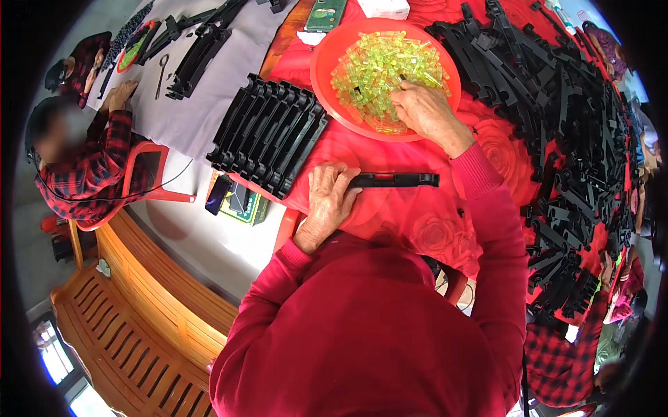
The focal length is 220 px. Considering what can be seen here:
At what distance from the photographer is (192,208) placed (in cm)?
99.4

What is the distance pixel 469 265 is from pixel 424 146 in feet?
0.93

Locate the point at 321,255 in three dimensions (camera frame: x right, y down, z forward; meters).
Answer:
(-0.039, 0.076, 0.420)

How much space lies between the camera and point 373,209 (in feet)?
1.27

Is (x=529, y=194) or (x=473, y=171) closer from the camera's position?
(x=473, y=171)

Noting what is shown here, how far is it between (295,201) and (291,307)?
0.20 metres

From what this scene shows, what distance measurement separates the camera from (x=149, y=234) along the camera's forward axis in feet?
3.43

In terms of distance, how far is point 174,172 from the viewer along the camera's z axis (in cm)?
96.9

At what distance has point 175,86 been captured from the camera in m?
0.32

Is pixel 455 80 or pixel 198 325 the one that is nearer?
pixel 455 80

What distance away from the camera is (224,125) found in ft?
1.14

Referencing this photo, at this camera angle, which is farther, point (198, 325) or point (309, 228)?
point (198, 325)

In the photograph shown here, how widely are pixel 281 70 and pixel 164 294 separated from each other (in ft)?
3.50

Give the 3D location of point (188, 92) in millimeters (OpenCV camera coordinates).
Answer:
(-366, -296, 349)

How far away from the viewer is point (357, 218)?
15.46 inches

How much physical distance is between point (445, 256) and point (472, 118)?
0.978 feet

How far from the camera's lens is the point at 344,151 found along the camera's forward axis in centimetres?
37.5

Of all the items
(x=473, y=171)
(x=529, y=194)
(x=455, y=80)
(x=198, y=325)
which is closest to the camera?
(x=473, y=171)

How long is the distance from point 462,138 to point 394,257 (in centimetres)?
22.1

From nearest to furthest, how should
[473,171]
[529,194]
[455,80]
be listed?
[473,171], [455,80], [529,194]

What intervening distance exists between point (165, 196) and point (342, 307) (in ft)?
4.56

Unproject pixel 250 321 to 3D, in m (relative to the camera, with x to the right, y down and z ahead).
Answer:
(-0.133, 0.154, 0.267)

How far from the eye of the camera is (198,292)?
845mm
